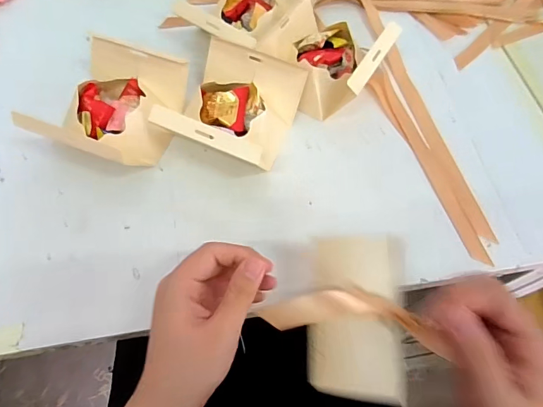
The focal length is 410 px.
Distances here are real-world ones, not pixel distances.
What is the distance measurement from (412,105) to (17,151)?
1.615 ft

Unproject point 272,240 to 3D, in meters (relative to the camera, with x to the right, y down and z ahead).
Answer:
(0.001, 0.039, 0.438)

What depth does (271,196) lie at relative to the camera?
0.467 metres

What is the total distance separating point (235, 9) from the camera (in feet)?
1.813

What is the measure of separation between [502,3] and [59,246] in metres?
0.711

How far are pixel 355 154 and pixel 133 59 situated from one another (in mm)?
291

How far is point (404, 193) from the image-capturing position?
485mm

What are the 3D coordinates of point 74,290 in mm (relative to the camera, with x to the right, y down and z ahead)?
(-199, 88, 410)

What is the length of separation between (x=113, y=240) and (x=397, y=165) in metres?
0.339

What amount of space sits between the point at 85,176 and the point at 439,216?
409 mm

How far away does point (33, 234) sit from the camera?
1.417 ft

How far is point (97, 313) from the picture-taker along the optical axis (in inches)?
15.83

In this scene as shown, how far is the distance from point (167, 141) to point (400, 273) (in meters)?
0.303

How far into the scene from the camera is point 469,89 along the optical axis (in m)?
0.557

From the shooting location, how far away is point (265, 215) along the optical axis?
0.454 meters

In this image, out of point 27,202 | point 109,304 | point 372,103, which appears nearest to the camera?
point 109,304

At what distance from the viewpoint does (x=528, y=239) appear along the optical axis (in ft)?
1.517

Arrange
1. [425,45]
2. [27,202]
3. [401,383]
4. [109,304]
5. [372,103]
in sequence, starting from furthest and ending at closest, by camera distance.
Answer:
[425,45] > [372,103] > [27,202] > [109,304] > [401,383]

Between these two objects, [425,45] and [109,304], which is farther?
[425,45]

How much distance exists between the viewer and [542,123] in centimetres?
53.8

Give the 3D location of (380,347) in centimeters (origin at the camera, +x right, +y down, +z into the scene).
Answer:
(8.6, 11.5, 33.2)

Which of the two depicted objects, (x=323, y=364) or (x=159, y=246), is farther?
(x=159, y=246)
